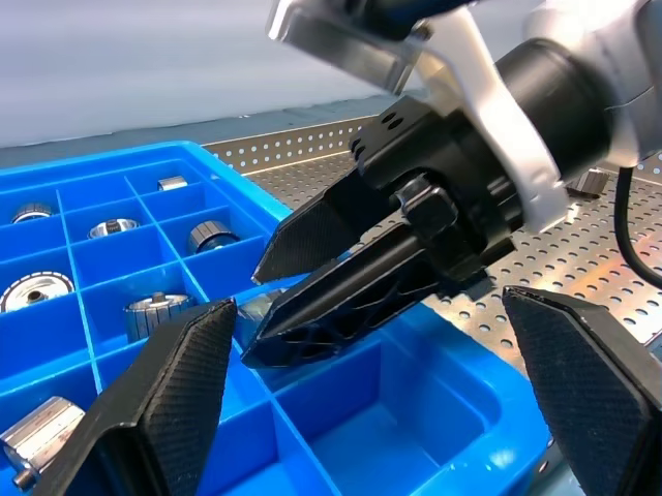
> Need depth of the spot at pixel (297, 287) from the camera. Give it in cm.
It's roughly 13.2 centimeters from the lens.
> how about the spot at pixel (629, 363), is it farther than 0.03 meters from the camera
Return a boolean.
True
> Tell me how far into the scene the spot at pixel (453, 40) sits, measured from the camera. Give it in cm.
10.6 centimeters or so.
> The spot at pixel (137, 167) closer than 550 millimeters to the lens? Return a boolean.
True
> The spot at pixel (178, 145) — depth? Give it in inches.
Approximately 13.0 inches.
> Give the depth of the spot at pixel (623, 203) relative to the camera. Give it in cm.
It's roughly 15.7 centimeters from the lens.
